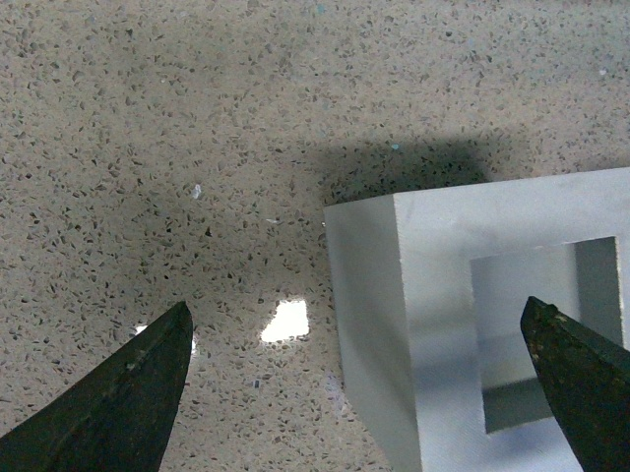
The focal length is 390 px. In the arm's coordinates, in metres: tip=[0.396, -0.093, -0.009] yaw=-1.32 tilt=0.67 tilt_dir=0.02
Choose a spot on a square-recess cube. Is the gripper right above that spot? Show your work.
Square-recess cube: pixel (438, 267)
Spot straight below the gripper: (303, 302)
Gap right in the image ≈ 0.022 m
Gap up in the image ≈ 0.012 m
Image right, in the arm's axes = (cos(yaw), sin(yaw)) = (cos(-1.32), sin(-1.32)) = (0.248, -0.969)
Image up, in the arm's axes = (-sin(yaw), cos(yaw)) = (0.969, 0.248)
Move = gap right × image right + gap up × image up = 0.022 × (0.248, -0.969) + 0.012 × (0.969, 0.248) = (0.017, -0.018) m
Target = tip + move = (0.396, -0.093) + (0.017, -0.018) = (0.413, -0.111) m
Distance to move = √(0.017² + (-0.018)²) = 0.025 m
Lined up (within 0.02 m)? 0.025 ≥ 0.02, so no
